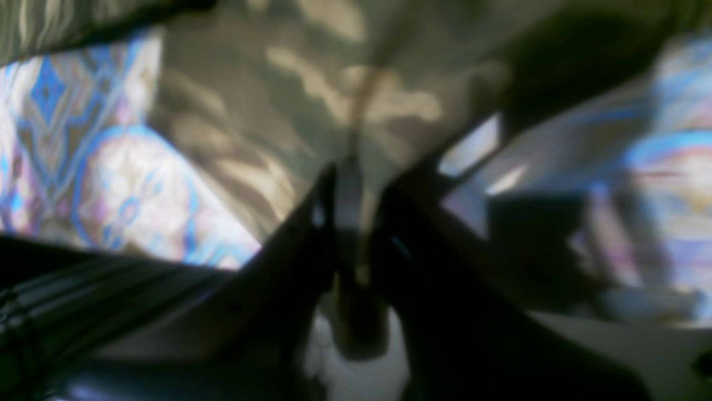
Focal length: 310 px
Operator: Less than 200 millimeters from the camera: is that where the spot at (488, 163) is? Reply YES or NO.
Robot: YES
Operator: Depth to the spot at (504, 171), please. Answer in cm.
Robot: 11.5 centimeters, roughly.
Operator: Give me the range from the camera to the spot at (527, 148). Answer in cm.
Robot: It's 11.3 centimeters away.
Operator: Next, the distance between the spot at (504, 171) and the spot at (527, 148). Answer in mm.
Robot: My estimate is 11 millimeters.
